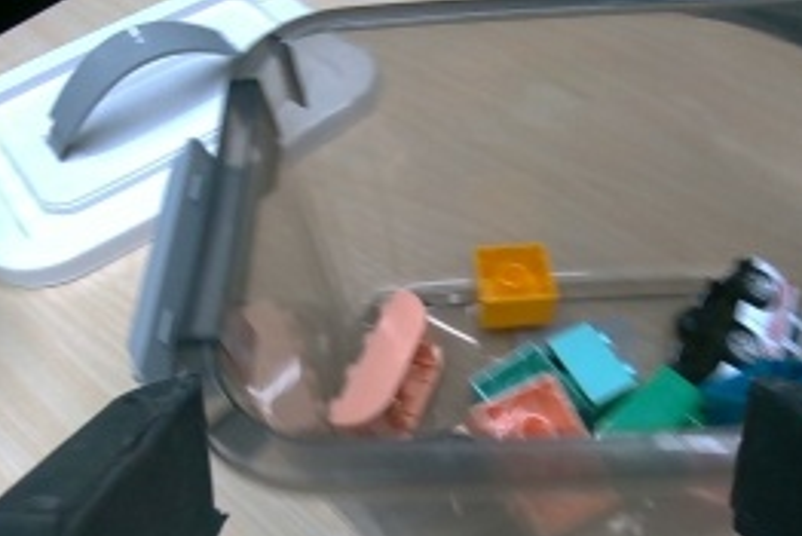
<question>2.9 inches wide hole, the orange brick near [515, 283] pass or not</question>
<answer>Yep.</answer>
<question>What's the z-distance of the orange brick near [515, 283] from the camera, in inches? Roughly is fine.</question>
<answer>11</answer>
